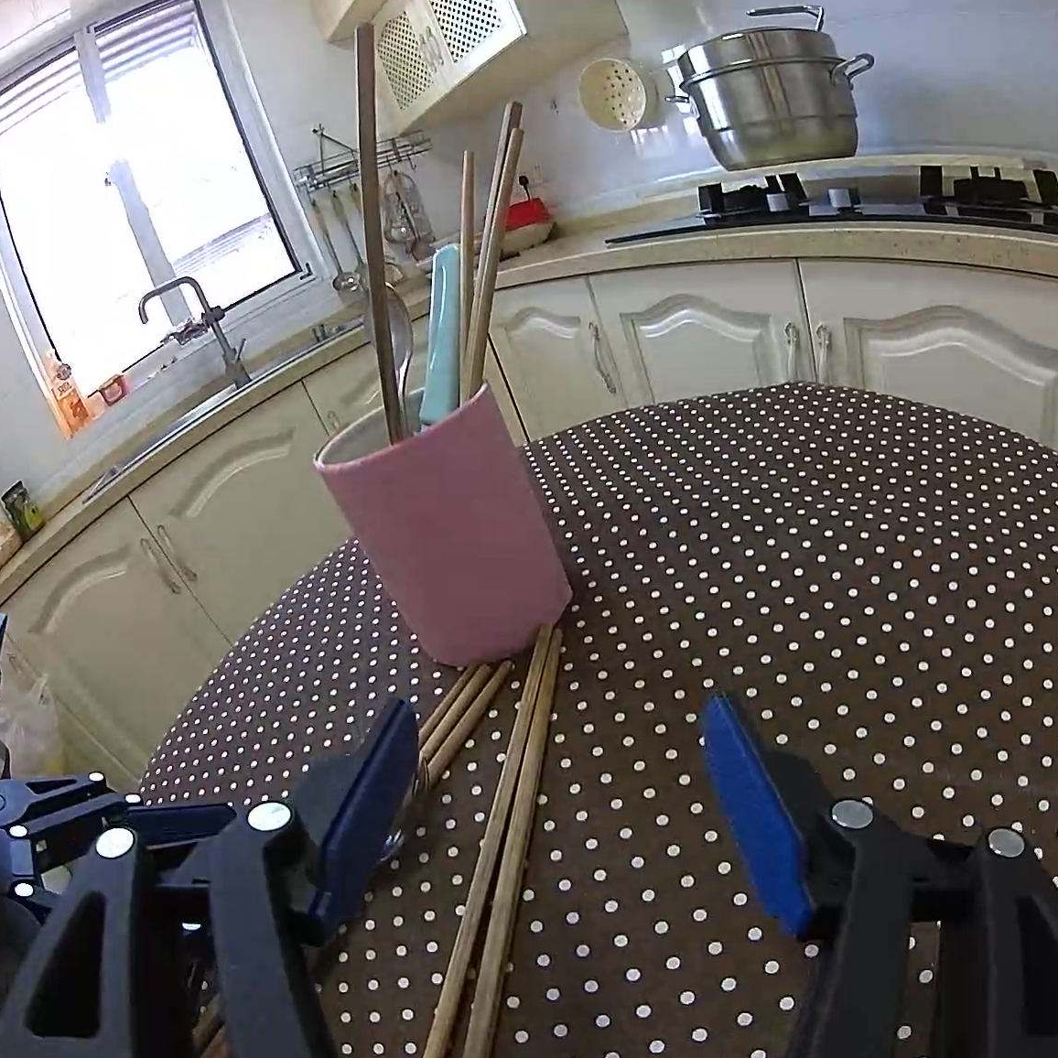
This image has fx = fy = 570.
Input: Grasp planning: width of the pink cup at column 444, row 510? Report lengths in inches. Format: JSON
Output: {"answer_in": 2.8}
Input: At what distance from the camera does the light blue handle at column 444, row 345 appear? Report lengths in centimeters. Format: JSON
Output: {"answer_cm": 20.5}
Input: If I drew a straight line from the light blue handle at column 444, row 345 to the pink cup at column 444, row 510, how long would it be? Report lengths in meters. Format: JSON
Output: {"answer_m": 0.066}
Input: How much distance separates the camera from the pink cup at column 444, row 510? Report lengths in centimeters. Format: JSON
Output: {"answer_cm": 20.3}
